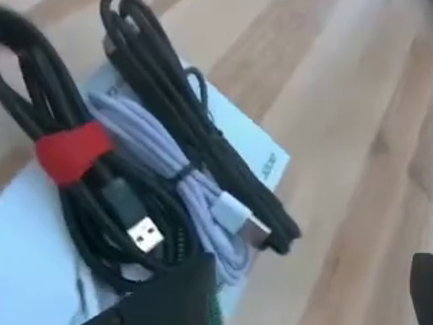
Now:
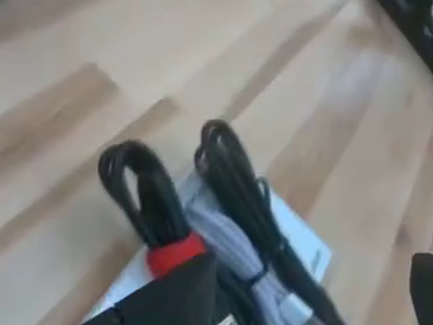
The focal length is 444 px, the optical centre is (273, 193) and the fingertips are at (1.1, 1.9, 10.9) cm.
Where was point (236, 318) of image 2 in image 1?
[157, 223]
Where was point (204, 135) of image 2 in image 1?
[104, 8]
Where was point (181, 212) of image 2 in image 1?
[75, 98]
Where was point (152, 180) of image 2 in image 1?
[32, 58]
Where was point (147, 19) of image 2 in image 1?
out of view
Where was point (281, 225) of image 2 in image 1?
[219, 122]
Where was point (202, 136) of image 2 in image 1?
[103, 10]
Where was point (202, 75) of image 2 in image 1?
out of view
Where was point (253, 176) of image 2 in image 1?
[178, 64]
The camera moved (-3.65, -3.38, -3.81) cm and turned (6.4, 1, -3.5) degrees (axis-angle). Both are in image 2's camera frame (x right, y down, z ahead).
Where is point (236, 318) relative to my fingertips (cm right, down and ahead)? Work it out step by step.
Same point in image 1: (157, 223)
Lens distortion: small
With the camera's turn undone = (157, 223) rotated by (-6.4, -1, 3.5) degrees = (144, 266)
Disparity in x = 144 - 236 = -92 px
Pixels from centre = 144 - 273 = -129 px
Depth = (focal length * move right - pixels from centre * move ahead) / disparity = (444 * (-3.65) - (-129) * (-3.81)) / (-92) = (-1620.6 - 491.49) / (-92) = -2112.09 / (-92) = 23.0 cm
Right of the camera = (x - centre x) * depth / focal length = (236 - 273) * 23.0 / 444 = -1.9 cm
Down from the camera = (y - centre y) * depth / focal length = (318 - 193) * 23.0 / 444 = 6.5 cm
Offset = (right, down, depth) - fingertips = (-1.9, 6.5, 23.0) - (1.1, 1.9, 10.9) = (-3.0, 4.6, 12.1) cm
Would the fingertips close on that exact spot? no
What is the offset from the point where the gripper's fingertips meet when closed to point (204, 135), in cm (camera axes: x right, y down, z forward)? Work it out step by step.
Same point in image 1: (104, 8)
Lens distortion: small
With the camera's turn undone = (104, 8) rotated by (-6.4, -1, 3.5) degrees = (112, 53)
Disparity in x = 112 - 204 = -92 px
Pixels from centre = 112 - 273 = -161 px
Depth = (focal length * move right - pixels from centre * move ahead) / disparity = (444 * (-3.65) - (-161) * (-3.81)) / (-92) = (-1620.6 - 613.41) / (-92) = -2234.01 / (-92) = 24.3 cm
Right of the camera = (x - centre x) * depth / focal length = (204 - 273) * 24.3 / 444 = -3.8 cm
Down from the camera = (y - centre y) * depth / focal length = (135 - 193) * 24.3 / 444 = -3.2 cm
Offset = (right, down, depth) - fingertips = (-3.8, -3.2, 24.3) - (1.1, 1.9, 10.9) = (-4.9, -5.1, 13.4) cm
Would the fingertips close on that exact spot? no
